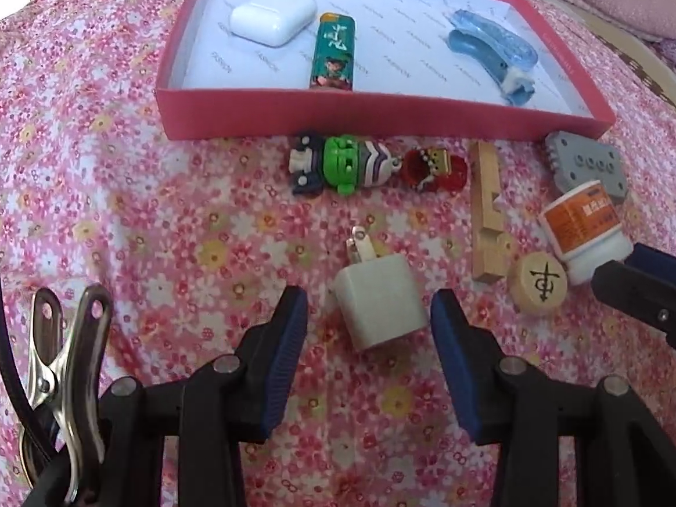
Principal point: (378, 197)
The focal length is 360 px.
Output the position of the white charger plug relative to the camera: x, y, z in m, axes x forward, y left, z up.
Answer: (0.116, -0.004, -0.031)
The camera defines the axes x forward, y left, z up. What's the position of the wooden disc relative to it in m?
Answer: (0.147, -0.080, -0.035)
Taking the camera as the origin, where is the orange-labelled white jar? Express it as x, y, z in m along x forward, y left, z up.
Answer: (0.147, -0.105, -0.013)
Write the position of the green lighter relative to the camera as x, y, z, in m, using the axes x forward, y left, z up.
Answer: (0.187, 0.018, 0.086)
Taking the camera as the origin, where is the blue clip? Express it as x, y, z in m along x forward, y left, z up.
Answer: (0.230, -0.091, 0.111)
